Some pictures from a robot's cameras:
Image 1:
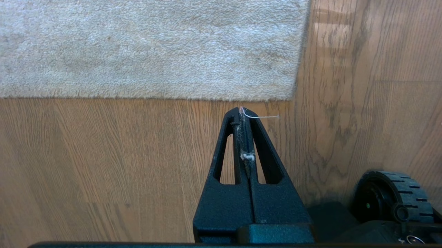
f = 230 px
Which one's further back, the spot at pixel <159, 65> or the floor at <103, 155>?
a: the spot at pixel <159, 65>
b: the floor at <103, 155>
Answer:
b: the floor at <103, 155>
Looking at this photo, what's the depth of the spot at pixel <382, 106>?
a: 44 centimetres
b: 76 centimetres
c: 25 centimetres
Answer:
a: 44 centimetres
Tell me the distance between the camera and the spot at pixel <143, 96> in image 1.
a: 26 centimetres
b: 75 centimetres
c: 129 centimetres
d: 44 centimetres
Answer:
d: 44 centimetres
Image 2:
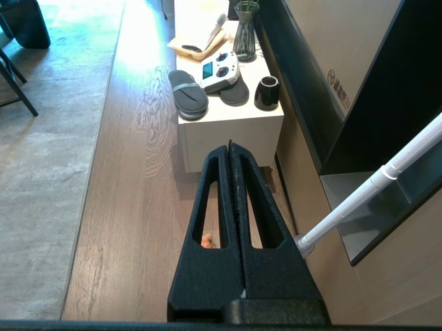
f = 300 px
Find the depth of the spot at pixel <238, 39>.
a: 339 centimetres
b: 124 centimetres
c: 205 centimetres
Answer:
b: 124 centimetres
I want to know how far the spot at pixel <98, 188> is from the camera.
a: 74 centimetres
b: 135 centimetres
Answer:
b: 135 centimetres
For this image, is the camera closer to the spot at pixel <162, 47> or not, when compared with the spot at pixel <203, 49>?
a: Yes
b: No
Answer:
b: No
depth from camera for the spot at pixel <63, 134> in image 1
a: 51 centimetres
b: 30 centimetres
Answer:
a: 51 centimetres
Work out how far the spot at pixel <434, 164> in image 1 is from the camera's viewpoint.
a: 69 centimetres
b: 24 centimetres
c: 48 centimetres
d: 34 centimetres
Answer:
c: 48 centimetres
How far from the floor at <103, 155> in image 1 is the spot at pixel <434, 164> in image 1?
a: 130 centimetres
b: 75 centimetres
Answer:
b: 75 centimetres
